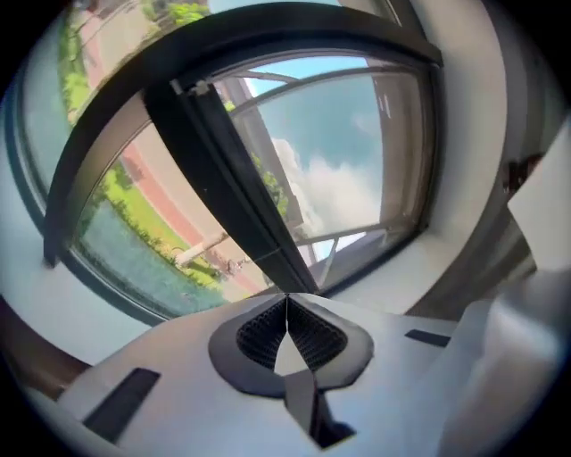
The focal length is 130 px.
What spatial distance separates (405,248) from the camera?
23.94 inches

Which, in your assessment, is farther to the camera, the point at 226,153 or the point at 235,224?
the point at 235,224

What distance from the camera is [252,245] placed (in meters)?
0.338

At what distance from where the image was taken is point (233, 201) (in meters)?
0.263

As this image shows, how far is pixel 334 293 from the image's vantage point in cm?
61.3

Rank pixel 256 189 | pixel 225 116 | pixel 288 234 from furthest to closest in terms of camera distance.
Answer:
pixel 288 234 > pixel 256 189 > pixel 225 116

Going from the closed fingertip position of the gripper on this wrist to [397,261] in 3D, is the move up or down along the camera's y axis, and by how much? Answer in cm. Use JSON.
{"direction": "down", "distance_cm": 11.6}

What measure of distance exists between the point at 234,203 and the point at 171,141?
16.7 cm

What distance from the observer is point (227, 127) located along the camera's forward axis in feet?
0.624

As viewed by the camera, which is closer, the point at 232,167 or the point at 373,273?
the point at 232,167

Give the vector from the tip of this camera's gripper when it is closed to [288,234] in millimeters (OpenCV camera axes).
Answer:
(-1, -40, 246)

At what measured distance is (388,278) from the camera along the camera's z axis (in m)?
0.548

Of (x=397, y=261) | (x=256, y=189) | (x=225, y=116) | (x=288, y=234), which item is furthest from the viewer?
(x=397, y=261)

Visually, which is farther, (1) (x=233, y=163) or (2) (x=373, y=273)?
(2) (x=373, y=273)

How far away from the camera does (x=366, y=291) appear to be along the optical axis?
0.557 meters

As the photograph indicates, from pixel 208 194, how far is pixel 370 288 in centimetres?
73.8

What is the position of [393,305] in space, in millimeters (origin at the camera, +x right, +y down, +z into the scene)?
(476, 341, 457)

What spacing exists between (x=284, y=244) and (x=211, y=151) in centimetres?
27.4

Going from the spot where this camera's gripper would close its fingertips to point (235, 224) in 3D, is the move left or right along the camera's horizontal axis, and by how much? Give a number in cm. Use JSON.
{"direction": "left", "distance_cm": 12.3}

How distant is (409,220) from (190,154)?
1.027 m

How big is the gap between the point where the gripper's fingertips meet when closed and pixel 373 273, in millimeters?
684

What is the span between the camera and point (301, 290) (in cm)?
53.6

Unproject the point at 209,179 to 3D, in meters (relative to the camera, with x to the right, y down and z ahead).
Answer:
(-0.145, -0.093, 0.226)

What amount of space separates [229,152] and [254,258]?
268mm

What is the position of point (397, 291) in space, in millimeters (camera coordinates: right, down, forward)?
(521, 291, 490)

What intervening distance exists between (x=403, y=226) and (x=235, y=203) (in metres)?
0.896

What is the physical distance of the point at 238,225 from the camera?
11.69 inches
